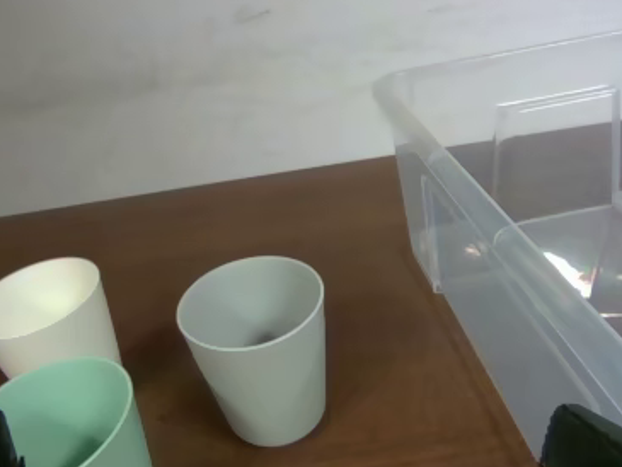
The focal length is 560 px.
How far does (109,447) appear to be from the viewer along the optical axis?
211 mm

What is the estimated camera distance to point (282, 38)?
564 millimetres

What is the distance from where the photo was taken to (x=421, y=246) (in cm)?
40.1

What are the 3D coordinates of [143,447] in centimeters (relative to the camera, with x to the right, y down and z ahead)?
(-7.5, 9.6, 24.3)

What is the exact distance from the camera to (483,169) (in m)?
0.442

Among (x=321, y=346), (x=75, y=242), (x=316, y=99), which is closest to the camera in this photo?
(x=321, y=346)

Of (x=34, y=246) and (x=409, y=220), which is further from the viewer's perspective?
(x=34, y=246)

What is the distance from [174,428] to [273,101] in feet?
1.231

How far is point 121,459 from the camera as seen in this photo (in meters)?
0.221

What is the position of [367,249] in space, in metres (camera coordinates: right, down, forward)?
(0.046, 0.014, 0.463)

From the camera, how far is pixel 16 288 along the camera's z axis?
33.9cm

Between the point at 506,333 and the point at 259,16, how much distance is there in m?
0.419

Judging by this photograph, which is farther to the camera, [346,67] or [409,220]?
[346,67]

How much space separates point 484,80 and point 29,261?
446 mm

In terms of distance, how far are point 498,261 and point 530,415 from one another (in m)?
0.090

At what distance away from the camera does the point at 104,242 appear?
1.795 ft

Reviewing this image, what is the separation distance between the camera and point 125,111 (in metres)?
0.591

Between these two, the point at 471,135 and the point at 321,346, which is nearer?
the point at 321,346

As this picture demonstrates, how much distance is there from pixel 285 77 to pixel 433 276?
0.293 meters

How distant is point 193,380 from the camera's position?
35.7 cm

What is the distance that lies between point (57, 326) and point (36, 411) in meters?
0.048

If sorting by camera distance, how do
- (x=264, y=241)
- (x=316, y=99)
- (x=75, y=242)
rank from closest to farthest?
(x=264, y=241) → (x=75, y=242) → (x=316, y=99)

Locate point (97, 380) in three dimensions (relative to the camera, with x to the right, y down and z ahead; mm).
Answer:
(-103, 71, 260)
